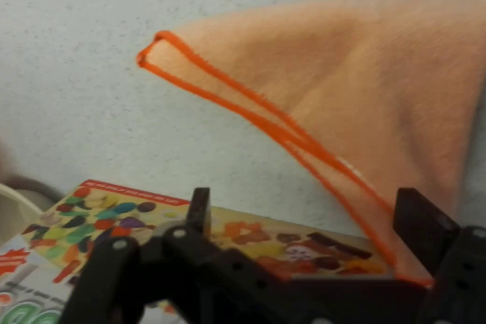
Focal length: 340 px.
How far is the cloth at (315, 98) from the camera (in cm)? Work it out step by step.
True size: about 20.3 cm
Opposite edges: (140, 52), (469, 139)
Size in pixels = sqrt((469 - 140)^2 + (139 - 52)^2) = 340 px
Distance = focal length * true size / size in pixels = 340 * 20.3 / 340 = 20.3 cm
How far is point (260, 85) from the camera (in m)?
0.215
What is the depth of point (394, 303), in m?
0.086
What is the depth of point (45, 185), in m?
0.382
